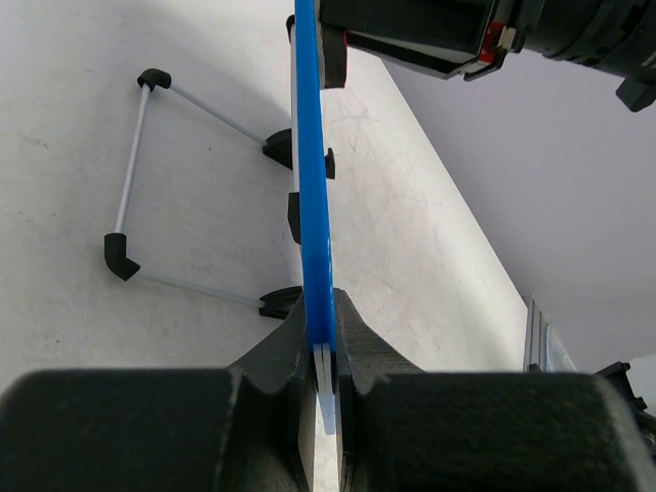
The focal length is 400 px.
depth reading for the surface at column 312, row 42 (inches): 4.9
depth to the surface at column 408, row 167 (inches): 23.7
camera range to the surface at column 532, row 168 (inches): 27.9
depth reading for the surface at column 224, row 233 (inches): 11.2
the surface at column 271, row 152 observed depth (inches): 13.9
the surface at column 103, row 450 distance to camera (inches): 1.2
